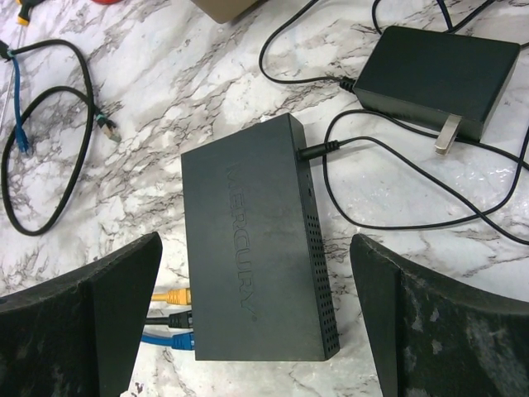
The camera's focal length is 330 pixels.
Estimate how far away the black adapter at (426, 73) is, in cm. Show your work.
Actual size: about 7.3 cm
Endpoints: (374, 48), (494, 106)
Apparent size = sqrt((494 - 374)^2 + (106 - 48)^2) = 133 px
Distance = focal length * actual size / apparent size = 330 * 7.3 / 133 = 18.1 cm
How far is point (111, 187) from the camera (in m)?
0.347
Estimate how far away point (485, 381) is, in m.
0.060
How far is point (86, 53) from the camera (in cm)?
41.6
